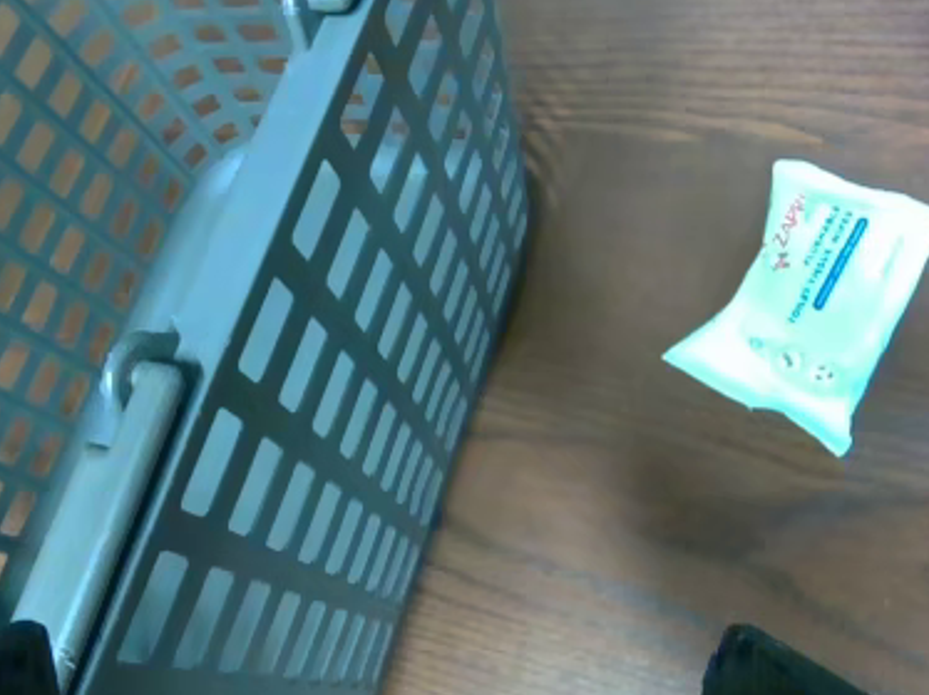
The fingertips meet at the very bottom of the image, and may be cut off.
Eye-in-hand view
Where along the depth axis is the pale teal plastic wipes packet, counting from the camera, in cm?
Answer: Somewhere near 36.4 cm.
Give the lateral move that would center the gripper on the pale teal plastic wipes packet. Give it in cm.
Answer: Approximately 19.0 cm to the right.
